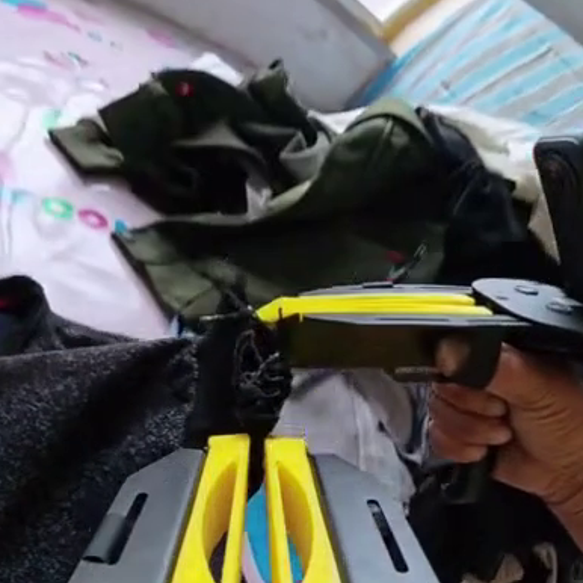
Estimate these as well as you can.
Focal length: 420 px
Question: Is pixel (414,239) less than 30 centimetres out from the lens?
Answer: no

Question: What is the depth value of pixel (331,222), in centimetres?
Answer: 51.6

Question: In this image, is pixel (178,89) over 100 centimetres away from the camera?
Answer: no

